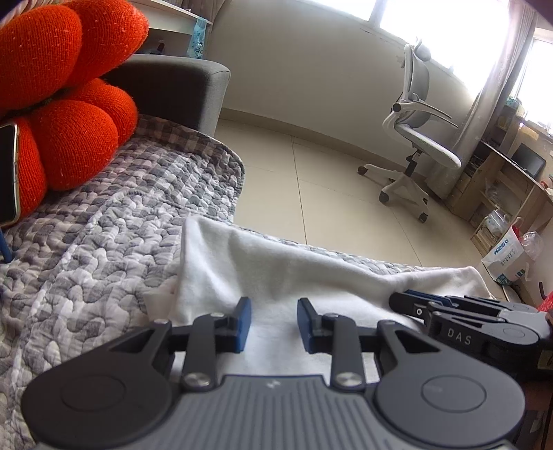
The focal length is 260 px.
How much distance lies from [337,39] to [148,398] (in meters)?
2.050

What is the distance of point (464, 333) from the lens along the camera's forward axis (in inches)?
5.23

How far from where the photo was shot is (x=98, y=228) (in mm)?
204

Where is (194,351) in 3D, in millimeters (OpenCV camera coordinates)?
(-25, 34, 74)

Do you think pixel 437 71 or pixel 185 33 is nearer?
pixel 185 33

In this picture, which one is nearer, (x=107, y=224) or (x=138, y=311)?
(x=138, y=311)

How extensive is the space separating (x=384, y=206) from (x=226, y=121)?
4.127 ft

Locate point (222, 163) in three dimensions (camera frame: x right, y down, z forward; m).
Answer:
(-0.090, -0.144, 0.440)

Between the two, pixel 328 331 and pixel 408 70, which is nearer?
pixel 328 331

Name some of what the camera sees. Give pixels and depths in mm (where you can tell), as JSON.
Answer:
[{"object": "orange flower-shaped cushion", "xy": [59, 104]}, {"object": "white office chair", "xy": [415, 138], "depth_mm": 1239}, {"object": "white garment", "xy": [263, 270], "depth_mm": 178}, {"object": "wooden desk", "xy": [512, 173]}, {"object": "tiled floor", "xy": [328, 166], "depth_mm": 1609}]

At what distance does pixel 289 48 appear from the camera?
4.710 feet

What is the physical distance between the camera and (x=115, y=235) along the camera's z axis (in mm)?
209

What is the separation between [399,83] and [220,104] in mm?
1771

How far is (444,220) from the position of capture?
1.647 meters

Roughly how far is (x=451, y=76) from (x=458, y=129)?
47.6 cm

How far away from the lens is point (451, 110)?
1564 mm

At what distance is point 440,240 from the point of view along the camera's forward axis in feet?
4.478

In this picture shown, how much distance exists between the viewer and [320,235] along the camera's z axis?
1.020m
